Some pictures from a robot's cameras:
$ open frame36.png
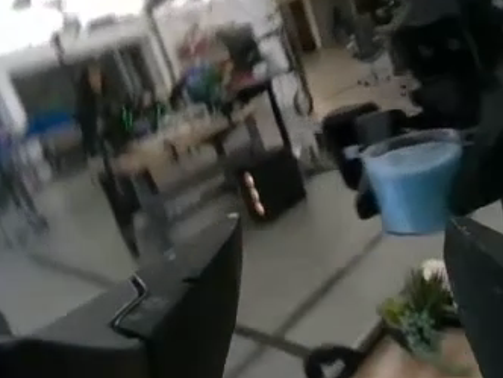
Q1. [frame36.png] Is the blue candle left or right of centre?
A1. Right.

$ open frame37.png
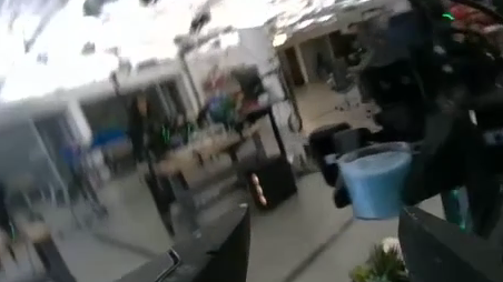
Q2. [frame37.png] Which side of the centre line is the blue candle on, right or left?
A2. Right.

